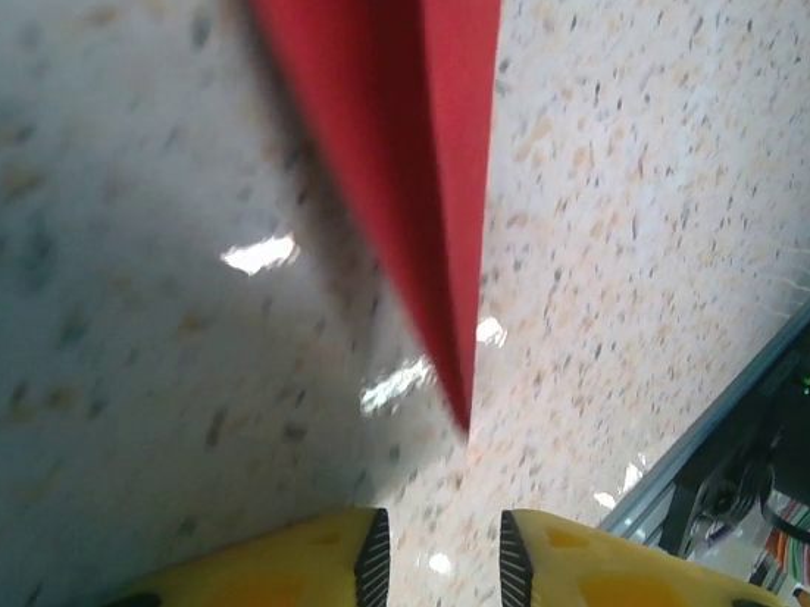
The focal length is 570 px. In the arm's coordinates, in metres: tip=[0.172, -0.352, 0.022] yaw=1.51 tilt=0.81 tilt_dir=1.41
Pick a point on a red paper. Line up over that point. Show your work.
Red paper: pixel (385, 55)
Spot straight below the gripper: (398, 498)
Gap right in the picture ≈ -0.002 m
Gap up in the picture ≈ 0.071 m
Picture right, in the arm's axes = (cos(yaw), sin(yaw)) = (cos(1.51), sin(1.51)) = (0.061, 0.998)
Picture up, in the arm's axes = (-sin(yaw), cos(yaw)) = (-0.998, 0.061)
Move = gap right · picture right + gap up · picture up = -0.002 · (0.061, 0.998) + 0.071 · (-0.998, 0.061) = (-0.071, 0.002) m
Goal = tip + move = (0.172, -0.352) + (-0.071, 0.002) = (0.101, -0.350) m
Distance to move = √((-0.071)² + 0.002²) = 0.071 m
Lined up before the move (within 0.02 m)? 0.071 ≥ 0.02, so no
